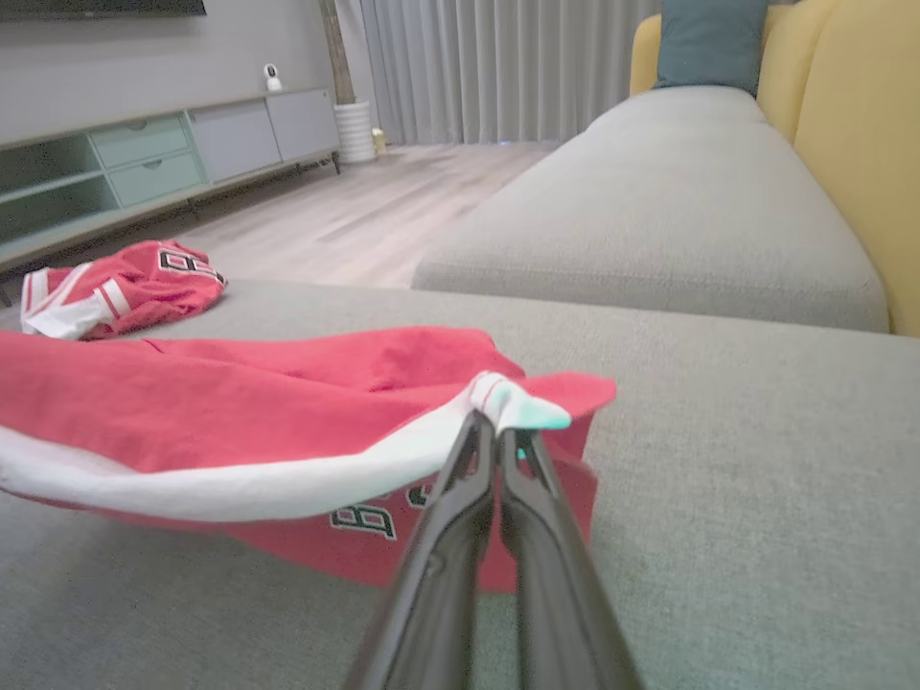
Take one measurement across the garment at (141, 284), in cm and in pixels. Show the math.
Real span ≈ 18.2 cm
Edge pixels: (20, 316), (211, 267)
Span in pixels = √((211 − 20)² + (316 − 267)²) = 197 px
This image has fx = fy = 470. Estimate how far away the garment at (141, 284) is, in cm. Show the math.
Depth = focal length × real span / span in pixels = 470 × 18.2 / 197 = 43.4 cm
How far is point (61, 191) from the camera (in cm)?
179.7
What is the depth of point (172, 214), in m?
2.381
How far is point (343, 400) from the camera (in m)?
0.148
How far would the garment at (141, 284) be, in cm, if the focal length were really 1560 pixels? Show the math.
Depth = focal length × real span / span in pixels = 1560 × 18.2 / 197 = 144.1 cm
